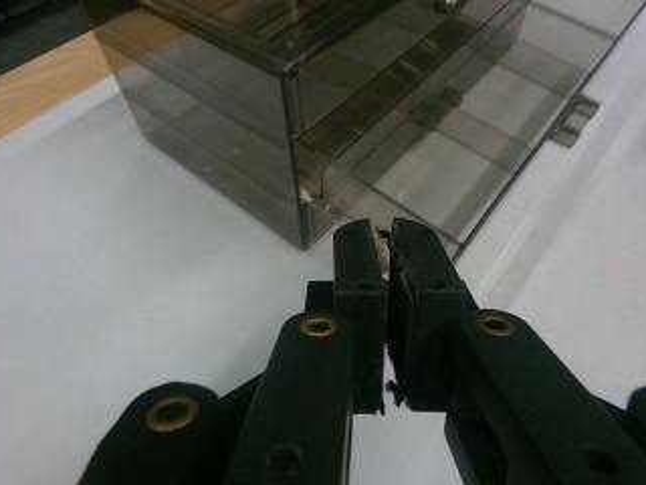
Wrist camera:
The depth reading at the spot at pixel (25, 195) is 25 cm.
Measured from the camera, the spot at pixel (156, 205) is 25 cm away.
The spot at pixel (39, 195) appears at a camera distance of 25 cm.
